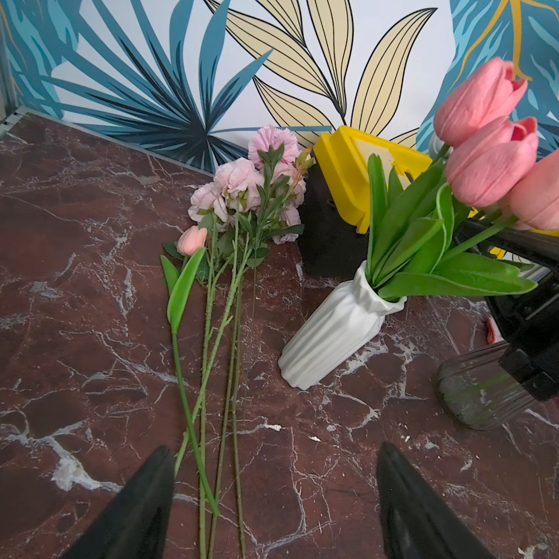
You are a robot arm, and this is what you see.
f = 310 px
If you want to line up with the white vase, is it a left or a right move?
Right.
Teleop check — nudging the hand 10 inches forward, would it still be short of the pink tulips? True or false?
False.
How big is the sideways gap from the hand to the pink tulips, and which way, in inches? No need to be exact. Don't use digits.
Right: five inches.
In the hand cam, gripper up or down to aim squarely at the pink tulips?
Up.
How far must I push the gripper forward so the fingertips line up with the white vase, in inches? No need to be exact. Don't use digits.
Eight inches.
